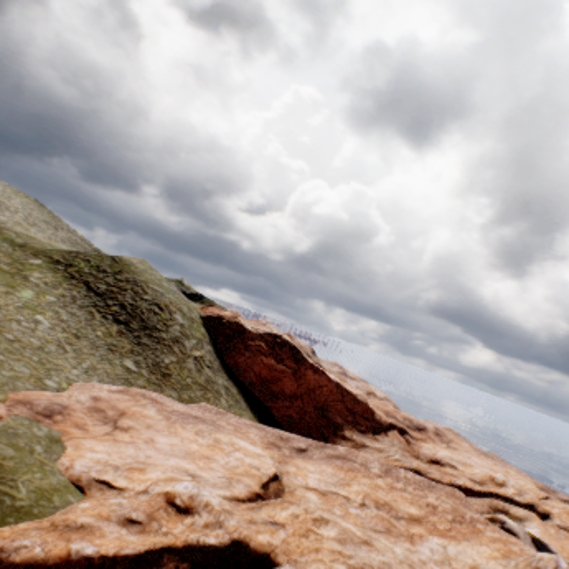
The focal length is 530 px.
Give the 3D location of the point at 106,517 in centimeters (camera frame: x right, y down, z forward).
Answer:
(-765, 1008, 2186)

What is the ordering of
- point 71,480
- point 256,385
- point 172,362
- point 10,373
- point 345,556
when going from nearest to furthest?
1. point 345,556
2. point 71,480
3. point 10,373
4. point 172,362
5. point 256,385

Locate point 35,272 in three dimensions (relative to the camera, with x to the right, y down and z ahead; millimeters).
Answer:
(-22730, -766, 48016)

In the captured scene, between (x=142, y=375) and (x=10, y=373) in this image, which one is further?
(x=142, y=375)

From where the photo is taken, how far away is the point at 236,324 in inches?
2304

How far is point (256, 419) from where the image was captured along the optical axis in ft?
166

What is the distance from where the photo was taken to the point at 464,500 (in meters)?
41.3

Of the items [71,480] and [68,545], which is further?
[71,480]

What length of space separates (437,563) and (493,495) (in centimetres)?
2409

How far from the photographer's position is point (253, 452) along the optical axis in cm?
3519

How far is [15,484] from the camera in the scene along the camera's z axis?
73.1ft

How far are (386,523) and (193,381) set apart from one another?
2077 centimetres

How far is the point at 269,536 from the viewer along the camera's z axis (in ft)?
75.1

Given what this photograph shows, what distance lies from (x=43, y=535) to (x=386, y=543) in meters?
19.5

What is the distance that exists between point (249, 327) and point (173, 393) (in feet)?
55.3

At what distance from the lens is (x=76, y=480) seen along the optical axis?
81.7 ft

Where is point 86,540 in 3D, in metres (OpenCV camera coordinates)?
(-7.86, 10.24, 20.15)

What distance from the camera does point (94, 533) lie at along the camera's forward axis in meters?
20.8

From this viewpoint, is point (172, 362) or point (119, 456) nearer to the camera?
point (119, 456)

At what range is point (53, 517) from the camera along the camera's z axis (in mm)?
21501

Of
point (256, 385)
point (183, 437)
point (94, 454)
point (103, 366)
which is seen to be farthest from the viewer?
point (256, 385)

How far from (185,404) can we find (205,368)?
9300 millimetres

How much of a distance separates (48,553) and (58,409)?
11.7 metres
